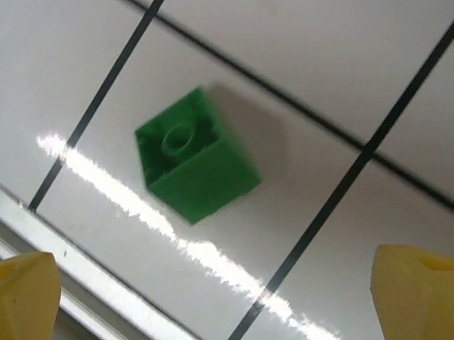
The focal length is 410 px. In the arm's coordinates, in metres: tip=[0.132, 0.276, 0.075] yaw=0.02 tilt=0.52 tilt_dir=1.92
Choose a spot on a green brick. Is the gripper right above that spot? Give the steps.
Green brick: at (198, 168)
Spot straight below the gripper: (243, 213)
Error right in the picture ≈ -0.011 m
Error up in the picture ≈ 0.020 m
Picture right, in the arm's axes = (cos(yaw), sin(yaw)) = (cos(0.02), sin(0.02)) = (1.000, 0.020)
Picture up, in the arm's axes = (-sin(yaw), cos(yaw)) = (-0.020, 1.000)
Move = error right × picture right + error up × picture up = -0.011 × (1.000, 0.020) + 0.020 × (-0.020, 1.000) = (-0.011, 0.020) m
New position = tip + move = (0.132, 0.276) + (-0.011, 0.020) = (0.121, 0.296) m
Distance to move = √((-0.011)² + 0.020²) = 0.023 m
Lined up (within 0.02 m)? 0.023 ≥ 0.02, so no
